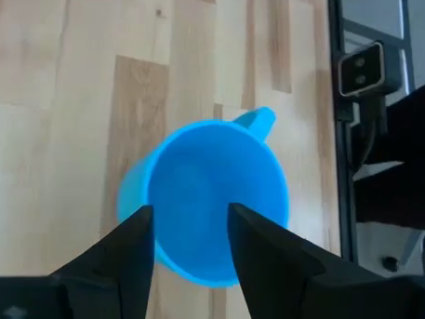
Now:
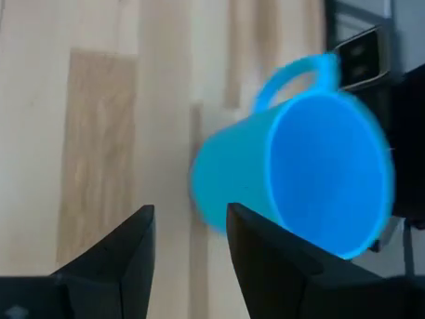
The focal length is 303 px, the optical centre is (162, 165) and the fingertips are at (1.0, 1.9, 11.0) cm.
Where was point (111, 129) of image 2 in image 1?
[146, 124]
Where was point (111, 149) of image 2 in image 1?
[146, 139]
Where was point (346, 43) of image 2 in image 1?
[349, 56]
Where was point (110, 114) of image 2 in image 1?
[146, 111]
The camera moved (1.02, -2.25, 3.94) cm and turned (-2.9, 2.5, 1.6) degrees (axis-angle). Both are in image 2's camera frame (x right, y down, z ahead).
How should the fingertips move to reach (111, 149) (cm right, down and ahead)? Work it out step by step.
Same point in image 1: (146, 139)
Lens distortion: small
Corrected for the turn = (146, 139) rotated by (2.9, -2.5, -1.6) degrees = (132, 124)
Disparity in y = 124 - 149 = -25 px
Pixels from centre = 124 - 165 = -41 px
Depth = (focal length * move down - pixels from centre * move ahead) / disparity = (303 * (-2.25) - (-41) * 3.94) / (-25) = (-681.75 - (-161.54)) / (-25) = -520.21 / (-25) = 20.8 cm
Right of the camera = (x - centre x) * depth / focal length = (111 - 162) * 20.8 / 303 = -3.5 cm
Down from the camera = (y - centre y) * depth / focal length = (149 - 165) * 20.8 / 303 = -1.1 cm
Offset = (right, down, depth) - fingertips = (-3.5, -1.1, 20.8) - (1.0, 1.9, 11.0) = (-4.5, -3.0, 9.8) cm
Would closing now pinch that exact spot? no
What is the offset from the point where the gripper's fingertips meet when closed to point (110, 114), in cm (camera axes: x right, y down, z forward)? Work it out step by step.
Same point in image 1: (146, 111)
Lens distortion: small
Corrected for the turn = (146, 111) rotated by (2.9, -2.5, -1.6) degrees = (131, 95)
Disparity in x = 131 - 110 = 21 px
Pixels from centre = 131 - 162 = -31 px
Depth = (focal length * move right - pixels from centre * move ahead) / disparity = (303 * 1.02 - (-31) * 3.94) / 21 = (309.06 - (-122.14)) / 21 = 431.2 / 21 = 20.5 cm
Right of the camera = (x - centre x) * depth / focal length = (110 - 162) * 20.5 / 303 = -3.5 cm
Down from the camera = (y - centre y) * depth / focal length = (114 - 165) * 20.5 / 303 = -3.5 cm
Offset = (right, down, depth) - fingertips = (-3.5, -3.5, 20.5) - (1.0, 1.9, 11.0) = (-4.5, -5.4, 9.5) cm
Would closing now pinch that exact spot? no
